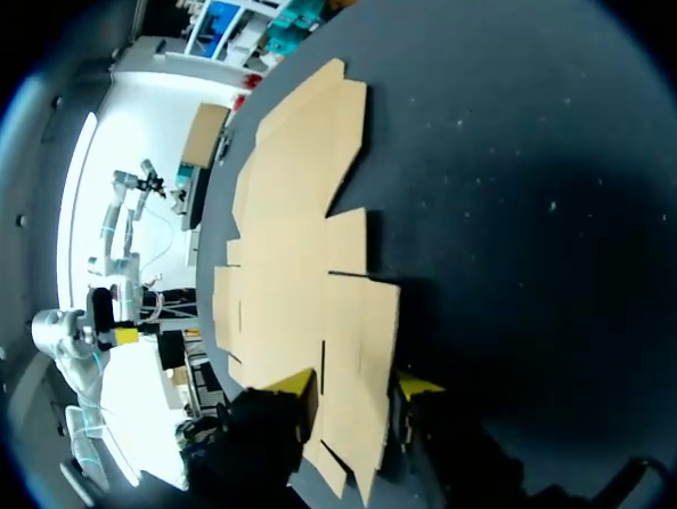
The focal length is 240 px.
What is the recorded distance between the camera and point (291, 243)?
0.660 feet

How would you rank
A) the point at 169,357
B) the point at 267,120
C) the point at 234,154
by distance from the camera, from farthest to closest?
the point at 169,357 > the point at 234,154 > the point at 267,120

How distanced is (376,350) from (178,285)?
10.976 ft

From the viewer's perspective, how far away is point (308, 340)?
0.560ft

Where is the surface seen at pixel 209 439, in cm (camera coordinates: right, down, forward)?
(-157.7, 208.7, 184.6)

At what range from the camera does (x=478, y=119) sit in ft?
0.30

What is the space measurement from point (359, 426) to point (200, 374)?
2937 millimetres

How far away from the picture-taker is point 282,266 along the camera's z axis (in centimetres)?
21.1

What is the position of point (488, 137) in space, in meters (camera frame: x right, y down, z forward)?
(0.069, -0.058, 0.087)

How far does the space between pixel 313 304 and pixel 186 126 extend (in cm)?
348.6

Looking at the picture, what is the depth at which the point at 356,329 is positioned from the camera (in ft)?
0.44

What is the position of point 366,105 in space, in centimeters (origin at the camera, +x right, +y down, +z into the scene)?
(1.9, -11.1, 15.2)

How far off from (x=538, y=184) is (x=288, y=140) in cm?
23.2

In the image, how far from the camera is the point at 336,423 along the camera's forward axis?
0.14 m

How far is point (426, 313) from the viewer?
105mm

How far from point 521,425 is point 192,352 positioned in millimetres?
2560

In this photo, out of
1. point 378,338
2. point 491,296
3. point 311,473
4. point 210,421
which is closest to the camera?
point 491,296

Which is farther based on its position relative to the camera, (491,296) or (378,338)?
(378,338)

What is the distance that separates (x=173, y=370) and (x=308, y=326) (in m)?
3.09

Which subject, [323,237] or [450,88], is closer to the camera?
[450,88]

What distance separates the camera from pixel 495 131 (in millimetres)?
84

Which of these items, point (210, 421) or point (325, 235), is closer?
point (325, 235)

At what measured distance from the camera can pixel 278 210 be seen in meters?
0.23
